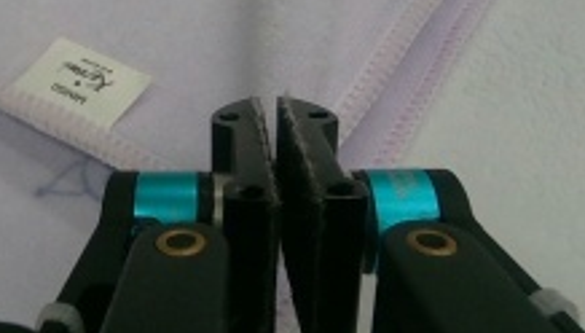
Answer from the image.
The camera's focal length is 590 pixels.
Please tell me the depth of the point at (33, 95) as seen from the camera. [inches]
Roughly 6in.
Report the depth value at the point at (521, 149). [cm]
The camera is 15cm from the point at (521, 149).
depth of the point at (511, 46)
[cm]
Approximately 16cm.
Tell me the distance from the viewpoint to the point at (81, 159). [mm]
The camera is 139mm from the point at (81, 159).
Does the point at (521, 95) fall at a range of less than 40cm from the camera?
Yes.
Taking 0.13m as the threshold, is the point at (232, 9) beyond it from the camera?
Yes.
